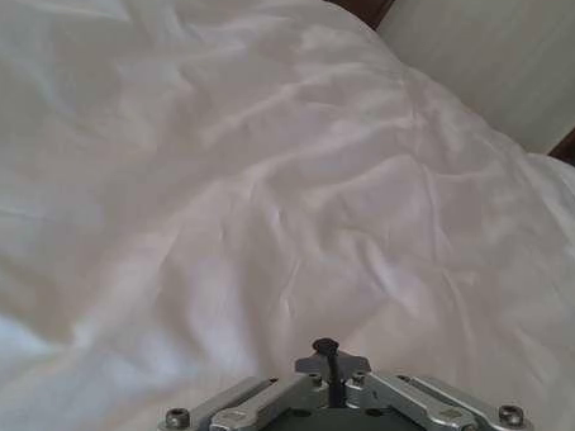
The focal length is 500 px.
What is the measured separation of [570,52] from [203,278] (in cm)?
360.6

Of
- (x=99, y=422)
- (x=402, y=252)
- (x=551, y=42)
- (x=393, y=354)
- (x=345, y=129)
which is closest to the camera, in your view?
(x=99, y=422)

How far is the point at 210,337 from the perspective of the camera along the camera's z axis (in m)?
0.220

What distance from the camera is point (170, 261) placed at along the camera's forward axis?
0.245 metres

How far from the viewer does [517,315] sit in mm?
450

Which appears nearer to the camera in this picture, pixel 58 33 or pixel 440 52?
pixel 58 33

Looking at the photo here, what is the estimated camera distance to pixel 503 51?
10.531ft

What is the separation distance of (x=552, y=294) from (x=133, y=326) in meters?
0.508

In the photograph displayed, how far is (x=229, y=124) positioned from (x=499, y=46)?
326.2 centimetres

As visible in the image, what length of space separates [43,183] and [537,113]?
365.8cm

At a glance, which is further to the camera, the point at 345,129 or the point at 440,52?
the point at 440,52

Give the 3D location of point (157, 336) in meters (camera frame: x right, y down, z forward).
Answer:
(-0.054, 0.050, 0.205)

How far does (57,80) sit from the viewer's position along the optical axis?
301 millimetres

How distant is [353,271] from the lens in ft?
1.098

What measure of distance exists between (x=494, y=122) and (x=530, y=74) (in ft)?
1.178

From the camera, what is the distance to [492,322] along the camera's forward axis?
1.320 feet

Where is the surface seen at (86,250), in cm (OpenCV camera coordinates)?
(-9.3, 1.6, 23.2)

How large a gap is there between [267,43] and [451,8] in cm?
288.5

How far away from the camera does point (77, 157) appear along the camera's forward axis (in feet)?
0.895

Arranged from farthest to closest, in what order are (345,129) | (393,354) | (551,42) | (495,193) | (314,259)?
(551,42)
(495,193)
(345,129)
(314,259)
(393,354)

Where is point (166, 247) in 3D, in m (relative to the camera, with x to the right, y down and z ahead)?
(-0.061, 0.017, 0.255)

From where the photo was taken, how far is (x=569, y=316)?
0.530 meters

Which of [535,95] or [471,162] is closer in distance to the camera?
[471,162]
